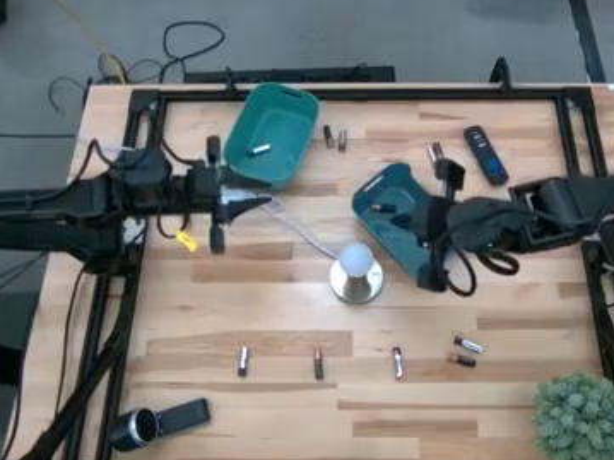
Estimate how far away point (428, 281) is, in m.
0.712
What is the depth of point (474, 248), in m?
0.709
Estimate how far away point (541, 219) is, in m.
0.654
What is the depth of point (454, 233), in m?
0.695
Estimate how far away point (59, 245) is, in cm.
86.6
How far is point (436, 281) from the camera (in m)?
0.715
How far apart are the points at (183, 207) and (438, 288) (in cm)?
39.5
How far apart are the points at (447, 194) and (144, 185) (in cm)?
41.5
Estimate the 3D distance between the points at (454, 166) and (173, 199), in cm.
41.5
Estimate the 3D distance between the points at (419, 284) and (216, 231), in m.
0.311
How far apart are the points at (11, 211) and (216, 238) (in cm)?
27.8
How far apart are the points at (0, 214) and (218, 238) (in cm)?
29.1
